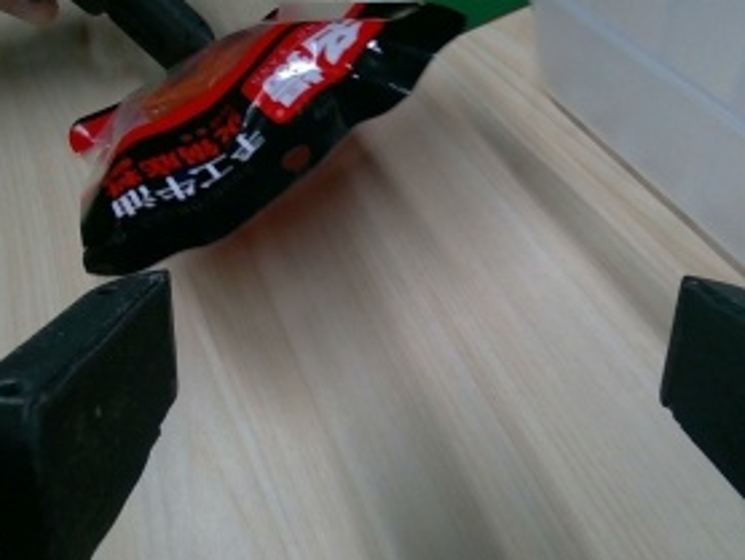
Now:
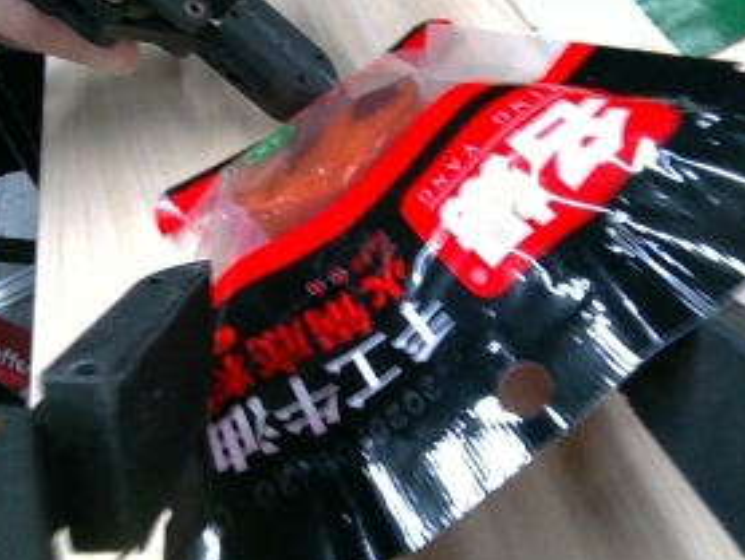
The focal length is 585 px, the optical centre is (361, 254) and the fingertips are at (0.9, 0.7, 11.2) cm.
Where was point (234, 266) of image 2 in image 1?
[131, 132]
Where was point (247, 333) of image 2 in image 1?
[140, 159]
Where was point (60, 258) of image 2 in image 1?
out of view
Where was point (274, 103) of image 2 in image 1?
[165, 54]
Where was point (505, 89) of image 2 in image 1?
[307, 22]
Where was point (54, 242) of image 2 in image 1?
out of view
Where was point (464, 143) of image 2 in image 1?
[280, 49]
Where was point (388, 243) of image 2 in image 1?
[232, 109]
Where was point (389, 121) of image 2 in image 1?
[241, 48]
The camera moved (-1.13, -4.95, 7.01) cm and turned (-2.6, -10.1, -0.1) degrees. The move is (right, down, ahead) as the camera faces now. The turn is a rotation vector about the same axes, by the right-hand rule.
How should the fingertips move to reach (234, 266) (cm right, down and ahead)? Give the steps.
Same point in image 1: (131, 132)
Lens distortion: small
With the camera's turn undone = (131, 132) rotated by (2.6, 10.1, 0.1) degrees = (242, 111)
Parallax in y = 111 - 266 = -155 px
Pixels from centre = 111 - 254 = -143 px
Depth = (focal length × move down - pixels from centre × move ahead) / parallax = (585 × (-4.95) - (-143) × 7.01) / (-155) = (-2895.75 - (-1002.43)) / (-155) = -1893.32 / (-155) = 12.2 cm
Right of the camera = (x - centre x) × depth / focal length = (234 - 361) × 12.2 / 585 = -2.6 cm
Down from the camera = (y - centre y) × depth / focal length = (266 - 254) × 12.2 / 585 = 0.3 cm
From the fingertips = (right, down, depth) - fingertips = (-2.6, 0.3, 12.2) - (0.9, 0.7, 11.2) = (-3.5, -0.4, 1.0) cm
Is that point where the fingertips would close? maybe
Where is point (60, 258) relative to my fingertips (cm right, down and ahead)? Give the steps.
Same point in image 1: out of view, so can't triangulate
Depth ≈ 21.3 cm
Right of the camera = (x - centre x) × depth / focal length = (60 - 361) × 21.3 / 585 = -11.0 cm
Down from the camera = (y - centre y) × depth / focal length = (258 - 254) × 21.3 / 585 = 0.1 cm
From the fingertips = (right, down, depth) - fingertips = (-11.0, 0.1, 21.3) - (0.9, 0.7, 11.2) = (-11.9, -0.6, 10.1) cm
Is that point where the fingertips would close? no
